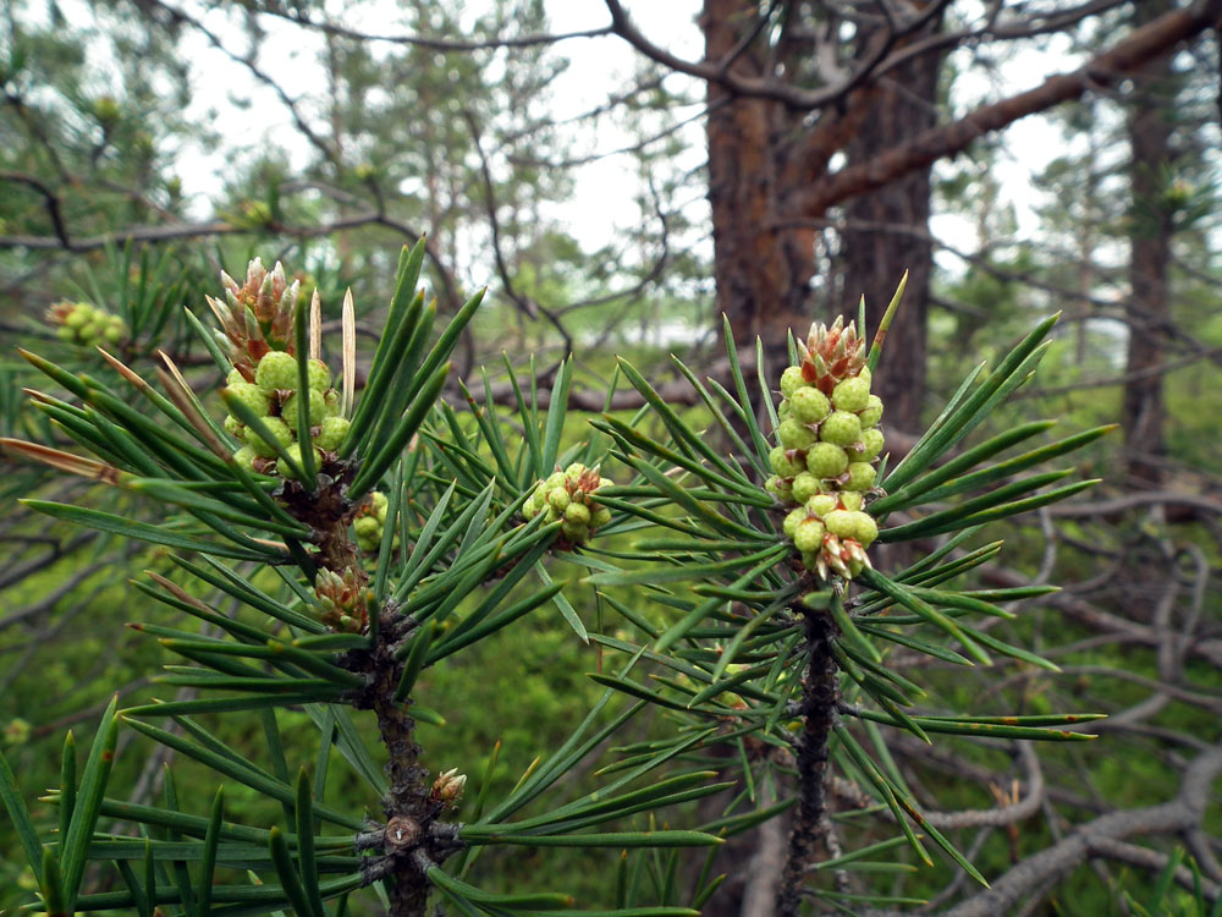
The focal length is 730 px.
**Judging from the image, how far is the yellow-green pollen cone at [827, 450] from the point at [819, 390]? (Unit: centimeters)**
0.9cm

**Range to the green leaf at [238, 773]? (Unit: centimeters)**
11.0cm

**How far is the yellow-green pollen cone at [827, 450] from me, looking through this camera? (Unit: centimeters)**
10.8cm

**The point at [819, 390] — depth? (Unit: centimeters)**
10.9cm

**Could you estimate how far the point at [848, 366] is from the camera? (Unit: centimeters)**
10.9cm

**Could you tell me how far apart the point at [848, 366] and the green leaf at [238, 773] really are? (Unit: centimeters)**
11.1cm

